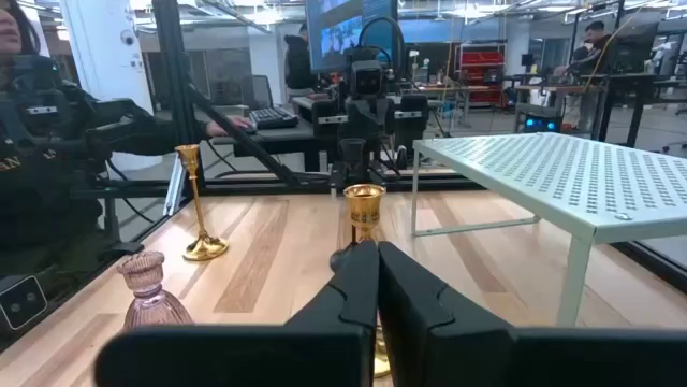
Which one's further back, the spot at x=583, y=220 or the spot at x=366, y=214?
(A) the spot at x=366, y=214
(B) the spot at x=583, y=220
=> (A) the spot at x=366, y=214
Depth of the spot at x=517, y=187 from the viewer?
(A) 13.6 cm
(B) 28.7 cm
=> (B) 28.7 cm
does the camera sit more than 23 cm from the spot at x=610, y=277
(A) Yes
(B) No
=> (A) Yes
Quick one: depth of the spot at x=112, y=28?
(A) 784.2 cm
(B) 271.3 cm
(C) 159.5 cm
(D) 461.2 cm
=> (B) 271.3 cm
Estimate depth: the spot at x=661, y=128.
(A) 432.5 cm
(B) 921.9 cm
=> (A) 432.5 cm
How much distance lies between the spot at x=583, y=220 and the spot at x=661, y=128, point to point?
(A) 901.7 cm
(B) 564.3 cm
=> (B) 564.3 cm
